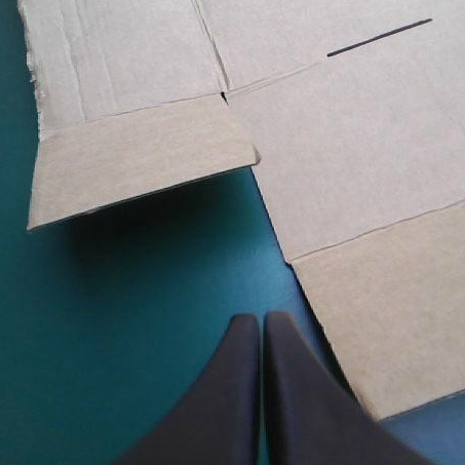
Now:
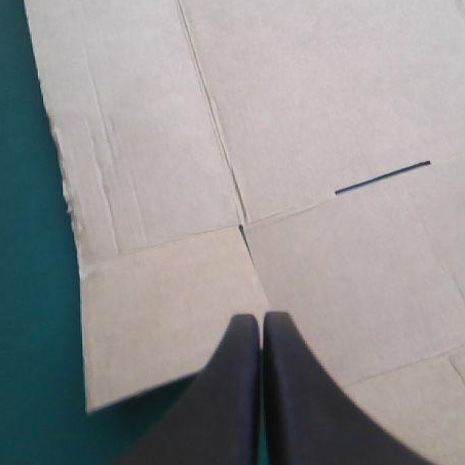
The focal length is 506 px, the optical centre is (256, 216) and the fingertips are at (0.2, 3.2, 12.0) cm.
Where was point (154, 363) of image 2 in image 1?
[112, 188]
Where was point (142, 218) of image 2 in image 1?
[112, 85]
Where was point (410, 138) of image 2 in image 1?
out of view
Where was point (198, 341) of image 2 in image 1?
[167, 168]
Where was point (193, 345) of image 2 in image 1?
[160, 170]
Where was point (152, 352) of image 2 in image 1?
[111, 180]
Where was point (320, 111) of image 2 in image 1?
out of view
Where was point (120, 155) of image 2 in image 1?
[90, 28]
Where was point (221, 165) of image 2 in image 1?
[201, 37]
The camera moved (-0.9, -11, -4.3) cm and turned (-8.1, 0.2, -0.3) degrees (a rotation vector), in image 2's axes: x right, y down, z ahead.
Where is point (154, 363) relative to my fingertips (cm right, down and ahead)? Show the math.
In image 1: (112, 188)
Lens distortion: small
With the camera's turn undone = (112, 188) rotated by (8.1, -0.2, 0.3) degrees = (108, 114)
Parallax in y = 114 - 363 = -249 px
Pixels from centre = 114 - 216 = -102 px
Depth = (focal length * move down - pixels from centre * move ahead) / parallax = (506 * (-11) - (-102) * (-4.3)) / (-249) = (-5566 - 438.6) / (-249) = -6004.6 / (-249) = 24.1 cm
Right of the camera = (x - centre x) * depth / focal length = (154 - 256) * 24.1 / 506 = -4.9 cm
Down from the camera = (y - centre y) * depth / focal length = (363 - 216) * 24.1 / 506 = 7.0 cm
From the fingertips = (right, down, depth) - fingertips = (-4.9, 7.0, 24.1) - (0.2, 3.2, 12.0) = (-5.1, 3.8, 12.1) cm
Would closing now pinch that exact spot? no
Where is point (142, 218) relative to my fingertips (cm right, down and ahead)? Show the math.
In image 1: (112, 85)
Lens distortion: small
With the camera's turn undone = (112, 85) rotated by (8.1, -0.2, 0.3) degrees = (104, 4)
Parallax in y = 4 - 218 = -214 px
Pixels from centre = 4 - 216 = -212 px
Depth = (focal length * move down - pixels from centre * move ahead) / parallax = (506 * (-11) - (-212) * (-4.3)) / (-214) = (-5566 - 911.6) / (-214) = -6477.6 / (-214) = 30.3 cm
Right of the camera = (x - centre x) * depth / focal length = (142 - 256) * 30.3 / 506 = -6.8 cm
Down from the camera = (y - centre y) * depth / focal length = (218 - 216) * 30.3 / 506 = 0.1 cm
From the fingertips = (right, down, depth) - fingertips = (-6.8, 0.1, 30.3) - (0.2, 3.2, 12.0) = (-7.0, -3.1, 18.3) cm
Would closing now pinch that exact spot? no
